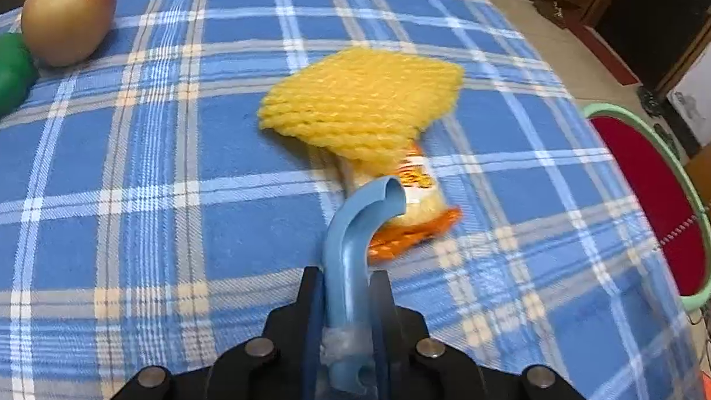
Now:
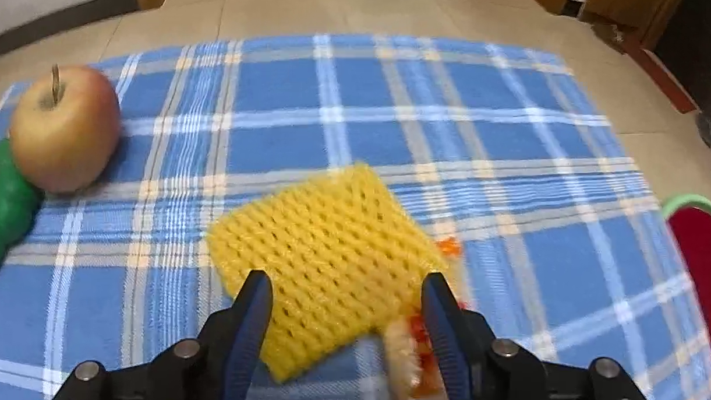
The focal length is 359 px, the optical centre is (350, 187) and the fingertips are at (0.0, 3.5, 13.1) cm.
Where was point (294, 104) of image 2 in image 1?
[255, 4]
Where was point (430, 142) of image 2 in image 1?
[363, 29]
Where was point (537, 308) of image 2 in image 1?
[461, 138]
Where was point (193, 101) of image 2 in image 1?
[172, 4]
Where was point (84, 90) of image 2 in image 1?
out of view
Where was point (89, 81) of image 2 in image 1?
out of view
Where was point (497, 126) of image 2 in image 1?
[421, 26]
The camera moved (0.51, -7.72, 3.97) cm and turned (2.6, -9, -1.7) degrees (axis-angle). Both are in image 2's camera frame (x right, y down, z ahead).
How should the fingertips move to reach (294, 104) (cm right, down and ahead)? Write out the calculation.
In image 1: (255, 4)
Lens distortion: too large to triangulate
Depth ≈ 21.4 cm
Right of the camera ≈ -3.4 cm
Down from the camera ≈ -5.1 cm
Offset = (right, down, depth) − fingertips = (-3.4, -5.1, 21.4) − (0.0, 3.5, 13.1) = (-3.4, -8.6, 8.3) cm
Is that point where the fingertips would close? no
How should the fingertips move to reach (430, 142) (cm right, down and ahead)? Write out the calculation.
In image 1: (363, 29)
Lens distortion: too large to triangulate
Depth ≈ 20.7 cm
Right of the camera = (x − centre x) × depth / focal length = (430 − 350) × 20.7 / 359 = 4.6 cm
Down from the camera = (y − centre y) × depth / focal length = (142 − 187) × 20.7 / 359 = -2.6 cm
Offset = (right, down, depth) − fingertips = (4.6, -2.6, 20.7) − (0.0, 3.5, 13.1) = (4.6, -6.1, 7.6) cm
Is that point where the fingertips would close? no
